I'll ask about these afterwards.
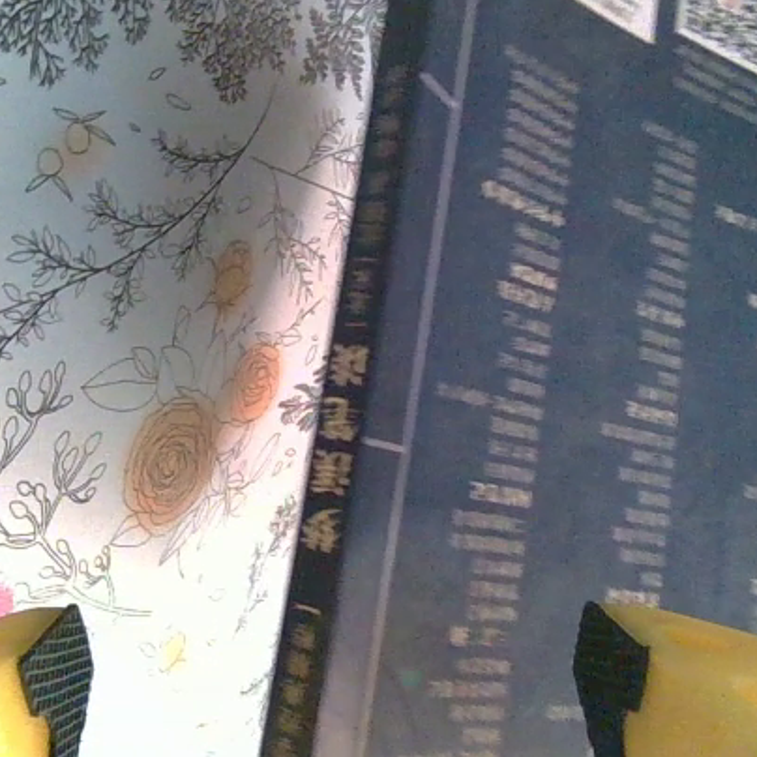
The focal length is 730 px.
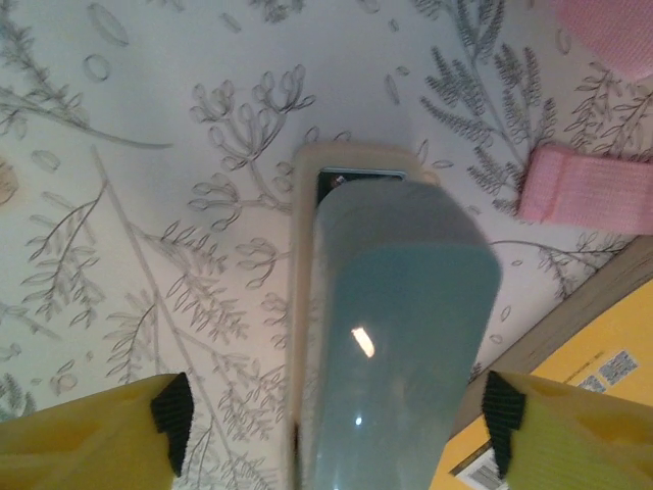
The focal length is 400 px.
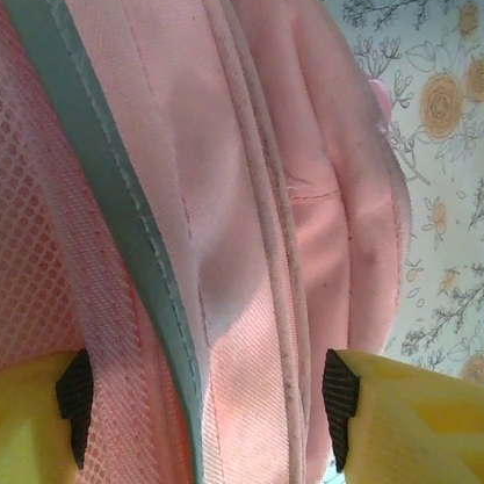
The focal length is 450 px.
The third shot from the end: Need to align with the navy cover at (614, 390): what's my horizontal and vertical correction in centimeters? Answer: right 4.5, then up 1.8
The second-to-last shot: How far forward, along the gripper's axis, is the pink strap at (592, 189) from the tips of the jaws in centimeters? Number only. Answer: 6.7
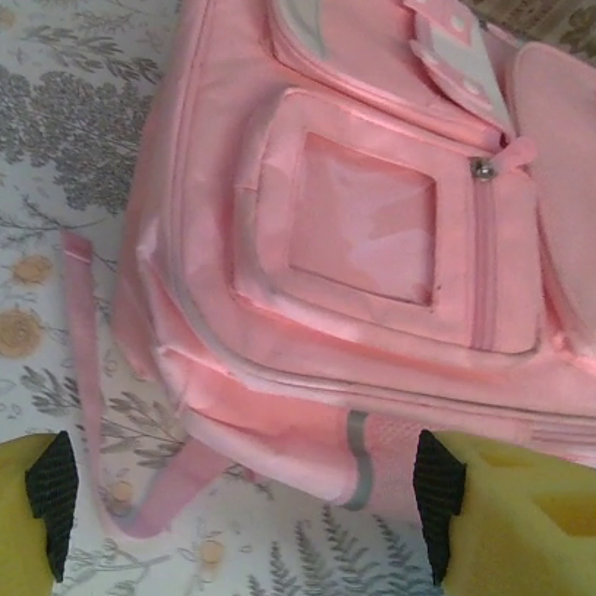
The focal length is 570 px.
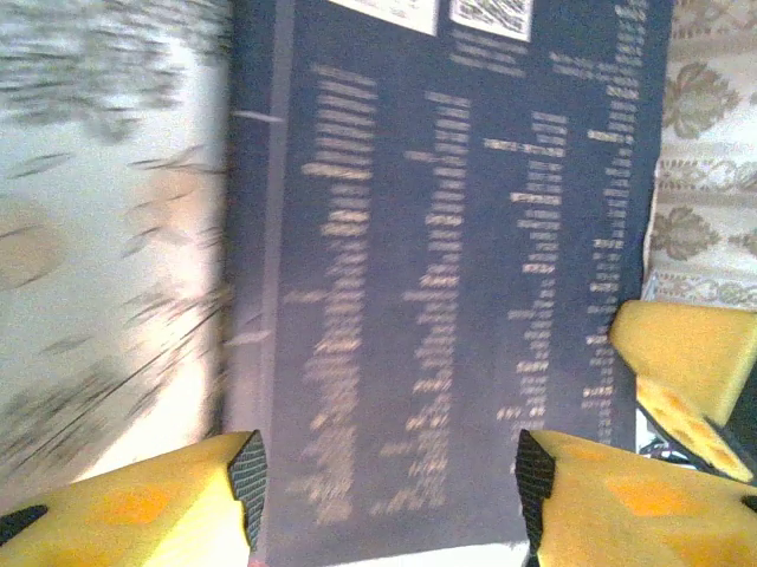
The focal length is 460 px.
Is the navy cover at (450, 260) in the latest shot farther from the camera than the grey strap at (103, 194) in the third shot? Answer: yes
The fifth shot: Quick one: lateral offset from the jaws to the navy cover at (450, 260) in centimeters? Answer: right 1.7
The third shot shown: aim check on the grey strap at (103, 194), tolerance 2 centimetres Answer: no
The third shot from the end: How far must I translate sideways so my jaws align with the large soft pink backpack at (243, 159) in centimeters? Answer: right 0.9
